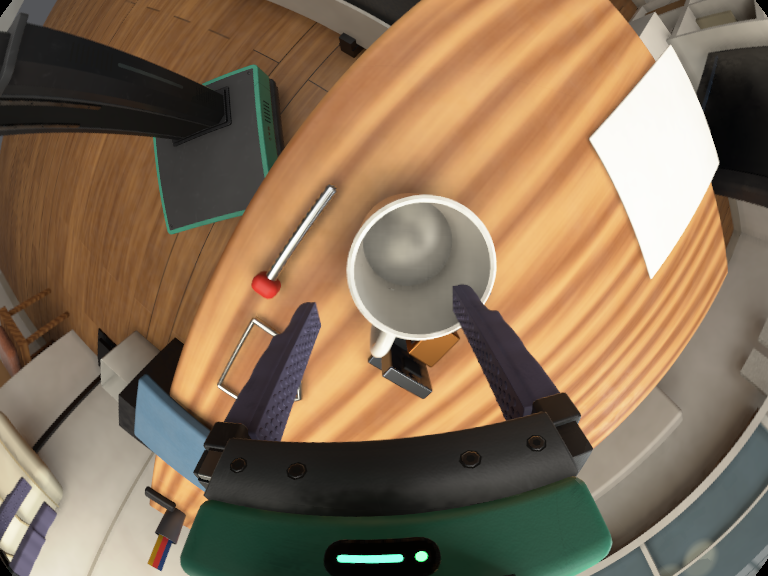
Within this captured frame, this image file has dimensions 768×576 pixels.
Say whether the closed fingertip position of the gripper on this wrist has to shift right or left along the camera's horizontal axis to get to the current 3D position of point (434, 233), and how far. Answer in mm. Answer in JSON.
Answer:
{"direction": "right", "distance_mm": 43}

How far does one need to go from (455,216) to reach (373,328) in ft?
0.365

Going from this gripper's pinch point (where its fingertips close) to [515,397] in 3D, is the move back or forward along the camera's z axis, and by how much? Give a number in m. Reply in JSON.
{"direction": "back", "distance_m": 0.090}

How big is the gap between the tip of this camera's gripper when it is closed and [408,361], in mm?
107

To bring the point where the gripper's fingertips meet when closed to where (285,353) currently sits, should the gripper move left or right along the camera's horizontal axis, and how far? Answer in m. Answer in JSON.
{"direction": "left", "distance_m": 0.043}

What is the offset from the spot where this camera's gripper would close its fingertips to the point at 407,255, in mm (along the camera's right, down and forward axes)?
(20, -39, 78)

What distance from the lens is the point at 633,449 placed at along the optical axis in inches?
38.67

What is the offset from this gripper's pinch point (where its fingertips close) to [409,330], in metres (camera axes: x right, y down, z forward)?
(0.016, 0.017, 0.014)

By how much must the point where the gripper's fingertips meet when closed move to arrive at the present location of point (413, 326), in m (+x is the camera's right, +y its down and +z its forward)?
(0.019, 0.015, 0.019)

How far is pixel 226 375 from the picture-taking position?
0.957 ft

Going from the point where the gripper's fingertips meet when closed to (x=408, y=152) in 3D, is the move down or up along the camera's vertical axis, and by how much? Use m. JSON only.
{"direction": "up", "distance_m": 0.125}

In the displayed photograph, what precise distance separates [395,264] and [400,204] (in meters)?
0.103

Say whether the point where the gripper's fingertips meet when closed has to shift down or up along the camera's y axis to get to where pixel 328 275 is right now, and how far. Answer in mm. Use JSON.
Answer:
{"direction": "up", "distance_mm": 22}

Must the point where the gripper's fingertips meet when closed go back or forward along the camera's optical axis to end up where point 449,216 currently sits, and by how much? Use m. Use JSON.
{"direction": "forward", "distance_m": 0.044}

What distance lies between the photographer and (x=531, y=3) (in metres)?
0.155

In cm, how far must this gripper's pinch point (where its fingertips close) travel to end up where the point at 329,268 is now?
10.4

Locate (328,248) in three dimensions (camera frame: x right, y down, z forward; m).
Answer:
(-0.049, -0.035, 0.247)

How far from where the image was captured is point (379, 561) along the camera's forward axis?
30 millimetres

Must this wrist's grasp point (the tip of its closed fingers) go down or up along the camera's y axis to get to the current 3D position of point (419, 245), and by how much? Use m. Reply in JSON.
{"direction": "up", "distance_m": 0.048}

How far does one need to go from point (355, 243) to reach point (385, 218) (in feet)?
0.287
